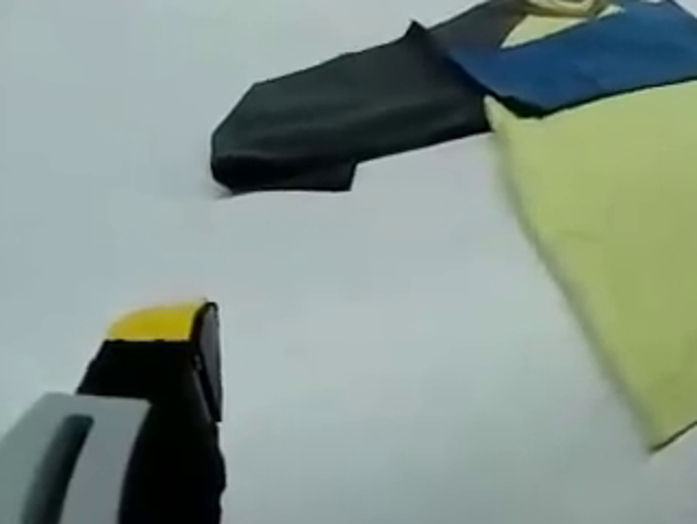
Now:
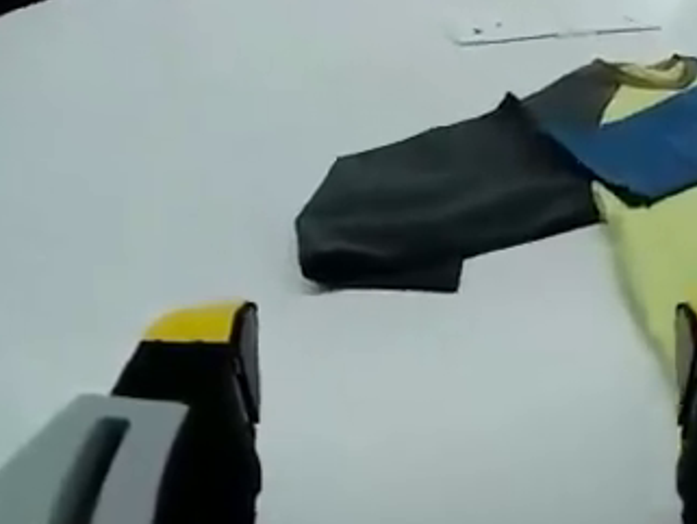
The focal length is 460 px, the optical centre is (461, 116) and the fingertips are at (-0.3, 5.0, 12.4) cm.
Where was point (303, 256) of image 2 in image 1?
[215, 163]
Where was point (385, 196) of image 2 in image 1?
[293, 113]
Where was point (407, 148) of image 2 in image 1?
[316, 73]
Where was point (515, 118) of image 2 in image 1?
[420, 44]
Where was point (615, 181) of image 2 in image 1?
[505, 94]
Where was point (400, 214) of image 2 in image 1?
[305, 126]
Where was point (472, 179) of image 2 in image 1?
[373, 96]
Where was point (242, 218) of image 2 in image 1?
[168, 142]
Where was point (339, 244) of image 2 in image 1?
[247, 152]
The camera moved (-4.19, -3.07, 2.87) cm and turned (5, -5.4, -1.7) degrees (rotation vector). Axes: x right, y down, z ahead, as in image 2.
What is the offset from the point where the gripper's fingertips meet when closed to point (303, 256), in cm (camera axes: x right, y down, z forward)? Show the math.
In image 1: (215, 163)
Lens distortion: too large to triangulate
Estimated depth ≈ 24.6 cm
Right of the camera ≈ -9.2 cm
Down from the camera ≈ 8.1 cm
Offset = (right, down, depth) - fingertips = (-9.2, 8.1, 24.6) - (-0.3, 5.0, 12.4) = (-8.9, 3.1, 12.2) cm
If I closed now, would that point be between the fingertips? no
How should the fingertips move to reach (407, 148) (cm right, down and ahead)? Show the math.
In image 1: (316, 73)
Lens distortion: too large to triangulate
Estimated depth ≈ 34.9 cm
Right of the camera = (x - centre x) · depth / focal length = (407 - 461) · 34.9 / 460 = -4.1 cm
Down from the camera = (y - centre y) · depth / focal length = (148 - 116) · 34.9 / 460 = 2.4 cm
Offset = (right, down, depth) - fingertips = (-4.1, 2.4, 34.9) - (-0.3, 5.0, 12.4) = (-3.8, -2.6, 22.5) cm
If I closed now, would that point be between the fingertips? no
